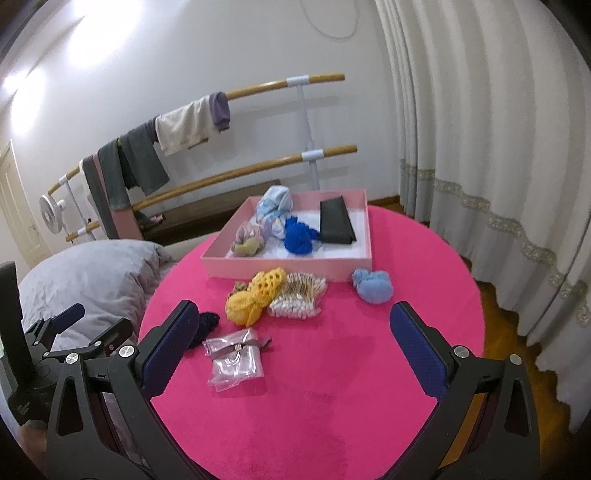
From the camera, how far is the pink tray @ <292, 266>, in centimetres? 34.4 cm, roughly.
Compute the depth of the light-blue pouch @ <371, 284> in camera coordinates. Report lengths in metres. Around 0.278 m.
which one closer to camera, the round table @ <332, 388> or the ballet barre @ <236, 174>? I'd say the round table.
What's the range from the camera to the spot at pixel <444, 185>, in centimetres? Depth: 117.2 cm.
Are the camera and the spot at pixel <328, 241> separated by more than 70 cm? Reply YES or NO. NO.
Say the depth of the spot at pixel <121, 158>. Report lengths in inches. It's 44.6 in away.
